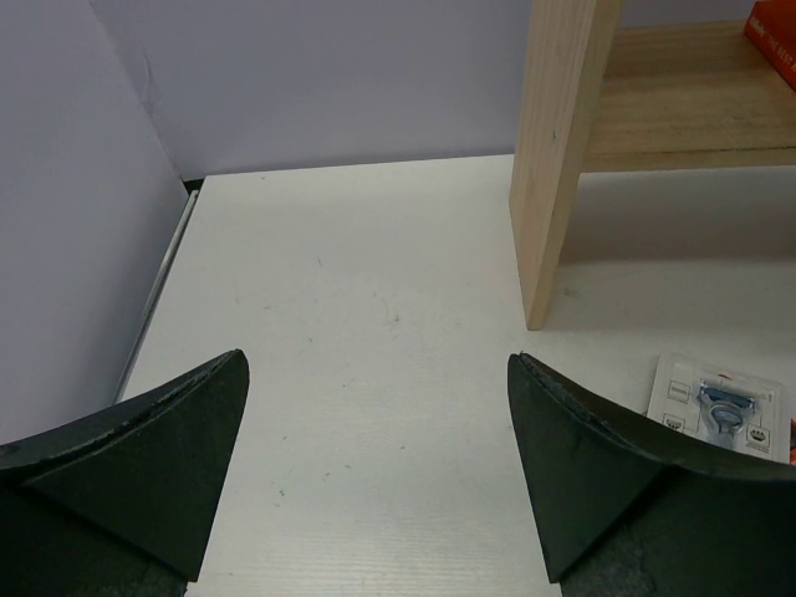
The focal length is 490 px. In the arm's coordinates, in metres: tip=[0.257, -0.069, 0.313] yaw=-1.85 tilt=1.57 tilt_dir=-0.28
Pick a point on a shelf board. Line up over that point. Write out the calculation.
Shelf board: pixel (692, 98)
Spot straight below the gripper: (421, 567)
Gap right in the image ≈ 0.227 m
Gap up in the image ≈ 0.286 m
Image right, in the arm's axes = (cos(yaw), sin(yaw)) = (cos(-1.85), sin(-1.85)) = (-0.276, -0.961)
Image up, in the arm's axes = (-sin(yaw), cos(yaw)) = (0.961, -0.276)
Move = gap right * image right + gap up * image up = 0.227 * (-0.276, -0.961) + 0.286 * (0.961, -0.276) = (0.212, -0.297) m
Goal = tip + move = (0.257, -0.069) + (0.212, -0.297) = (0.469, -0.366) m
Length of the move = sqrt(0.212^2 + (-0.297)^2) = 0.365 m
Lined up before moving (within 0.02 m)? 0.365 >= 0.02, so no
